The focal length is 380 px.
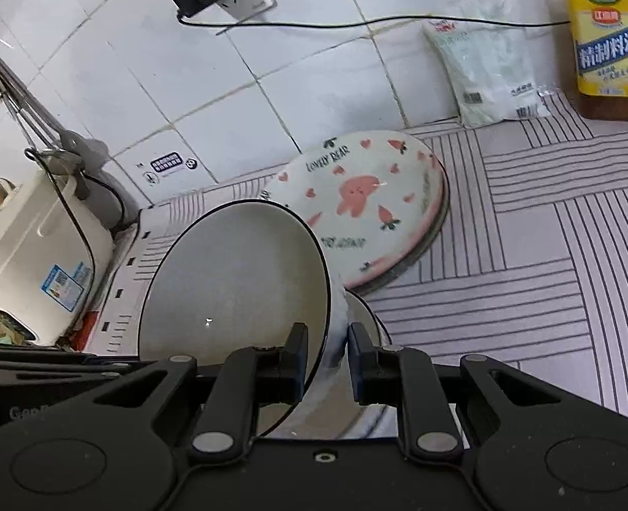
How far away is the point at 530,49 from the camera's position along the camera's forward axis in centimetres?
32.7

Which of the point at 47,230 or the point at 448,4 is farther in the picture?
the point at 47,230

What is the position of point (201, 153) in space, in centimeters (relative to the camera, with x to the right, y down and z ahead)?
(-16.6, -14.7, 52.4)

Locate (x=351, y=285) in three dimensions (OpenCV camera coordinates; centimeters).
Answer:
(2.9, 2.3, 29.3)

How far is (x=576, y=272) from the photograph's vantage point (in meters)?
0.236

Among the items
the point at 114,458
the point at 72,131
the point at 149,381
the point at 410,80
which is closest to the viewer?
the point at 114,458

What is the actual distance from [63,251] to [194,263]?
43.7 cm

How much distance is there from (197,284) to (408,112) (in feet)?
1.160

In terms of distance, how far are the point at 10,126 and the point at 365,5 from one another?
625 mm

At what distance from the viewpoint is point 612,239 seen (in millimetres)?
232

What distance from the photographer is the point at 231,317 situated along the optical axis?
0.182 metres

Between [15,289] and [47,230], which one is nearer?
[15,289]

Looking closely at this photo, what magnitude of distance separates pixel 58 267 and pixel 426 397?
1.870 ft

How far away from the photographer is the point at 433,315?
0.907ft

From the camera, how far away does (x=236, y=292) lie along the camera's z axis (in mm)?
183

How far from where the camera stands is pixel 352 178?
0.378m

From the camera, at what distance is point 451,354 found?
0.823 feet

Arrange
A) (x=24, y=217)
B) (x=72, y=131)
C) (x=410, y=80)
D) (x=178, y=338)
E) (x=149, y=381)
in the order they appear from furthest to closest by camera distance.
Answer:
1. (x=72, y=131)
2. (x=24, y=217)
3. (x=410, y=80)
4. (x=178, y=338)
5. (x=149, y=381)

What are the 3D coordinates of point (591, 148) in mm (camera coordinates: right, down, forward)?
(272, -104, 289)

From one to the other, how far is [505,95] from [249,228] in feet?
1.002

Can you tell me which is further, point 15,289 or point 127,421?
point 15,289

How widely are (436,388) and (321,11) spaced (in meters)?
0.394

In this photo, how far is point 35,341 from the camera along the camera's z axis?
476 mm
